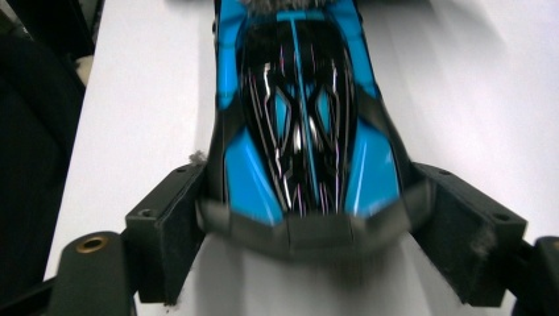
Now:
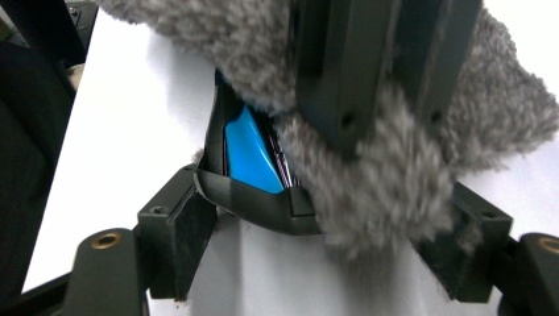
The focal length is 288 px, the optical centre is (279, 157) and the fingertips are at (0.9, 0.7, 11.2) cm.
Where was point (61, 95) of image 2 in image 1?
[70, 88]
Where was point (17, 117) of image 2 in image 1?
[30, 109]
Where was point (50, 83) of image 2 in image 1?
[59, 77]
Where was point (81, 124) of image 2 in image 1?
[91, 121]
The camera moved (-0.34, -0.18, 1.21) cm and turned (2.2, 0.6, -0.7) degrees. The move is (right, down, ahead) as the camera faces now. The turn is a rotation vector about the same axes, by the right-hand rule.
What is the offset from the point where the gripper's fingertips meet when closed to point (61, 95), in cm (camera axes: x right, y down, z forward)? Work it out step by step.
In image 1: (70, 88)
Lens distortion: small
Corrected for the turn = (70, 88) rotated by (-2.2, -0.6, 0.7) degrees = (68, 97)
Parallax in x = 68 - 61 = 7 px, too small to triangulate
Depth by eye ≈ 22.7 cm
Right of the camera ≈ -17.4 cm
Down from the camera ≈ -5.0 cm
Offset = (right, down, depth) - fingertips = (-17.4, -5.0, 22.7) - (0.9, 0.7, 11.2) = (-18.3, -5.7, 11.5) cm
If I closed now, would that point be between the fingertips? no
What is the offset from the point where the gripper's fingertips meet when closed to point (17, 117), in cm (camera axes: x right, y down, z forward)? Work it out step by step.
In image 1: (30, 109)
Lens distortion: small
Corrected for the turn = (30, 109) rotated by (-2.2, -0.6, 0.7) degrees = (27, 117)
Parallax in x = 27 - 17 = 10 px
Pixels from centre = 27 - 279 = -252 px
Depth = (focal length × move right - pixels from centre × move ahead) / parallax = (288 × (-0.34) - (-252) × 1.21) / 10 = (-97.92 - (-304.92)) / 10 = 207 / 10 = 20.7 cm
Right of the camera ≈ -19.0 cm
Down from the camera ≈ -2.9 cm
Offset = (right, down, depth) - fingertips = (-19.0, -2.9, 20.7) - (0.9, 0.7, 11.2) = (-19.9, -3.6, 9.5) cm
If I closed now, would that point be between the fingertips? no
